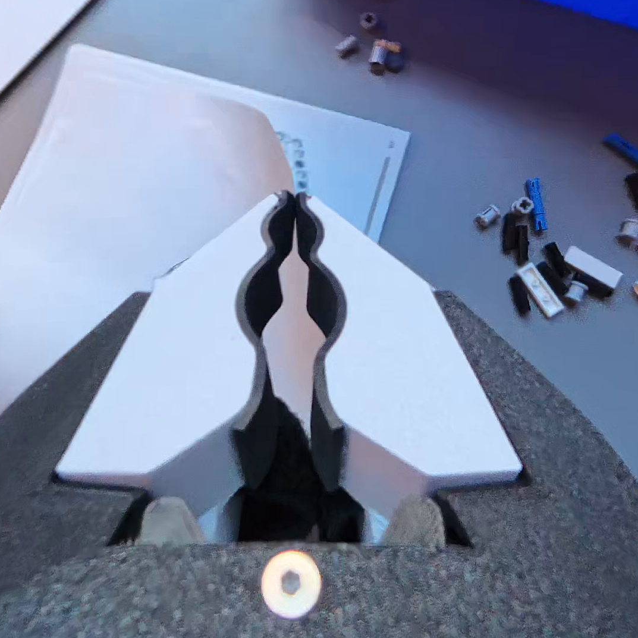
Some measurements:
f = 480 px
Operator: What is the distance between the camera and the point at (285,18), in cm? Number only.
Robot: 21.8
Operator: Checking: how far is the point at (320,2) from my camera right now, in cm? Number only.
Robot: 21.7
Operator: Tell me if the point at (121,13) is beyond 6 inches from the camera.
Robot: Yes
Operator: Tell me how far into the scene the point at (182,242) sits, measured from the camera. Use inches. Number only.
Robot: 8.6
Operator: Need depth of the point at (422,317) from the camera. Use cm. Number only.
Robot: 9.3
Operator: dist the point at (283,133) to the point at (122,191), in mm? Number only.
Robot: 82
